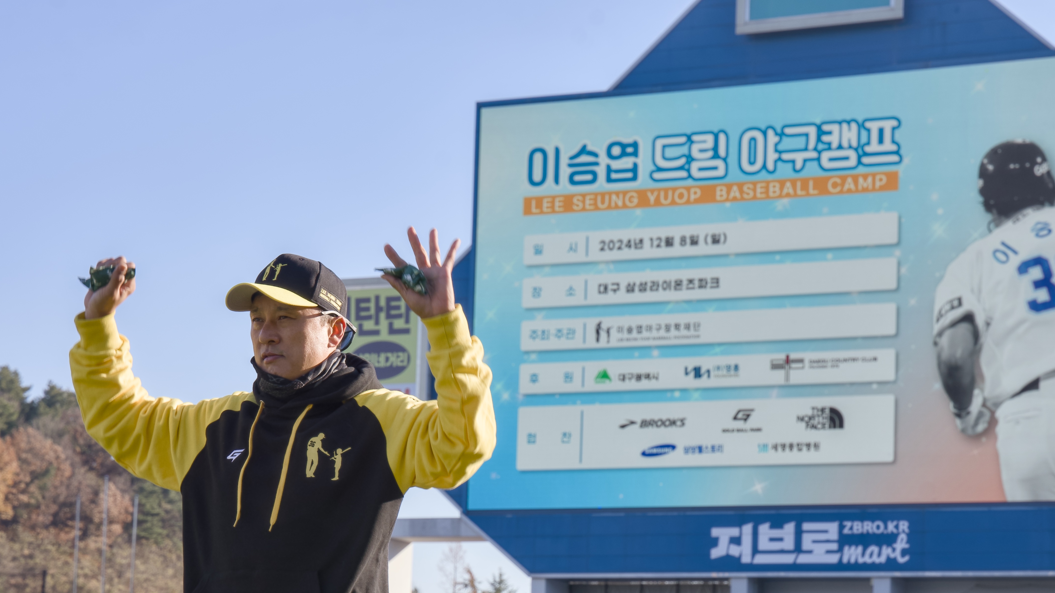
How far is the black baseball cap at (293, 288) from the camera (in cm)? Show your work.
Opposite edges: (227, 292), (346, 298)
True size ≈ 23.7 cm
Size in the image = √((346 − 227)² + (298 − 292)²) = 119 px
Focal length ≈ 2600 px
Depth = focal length × true size / size in the image = 2600 × 23.7 / 119 = 517.8 cm
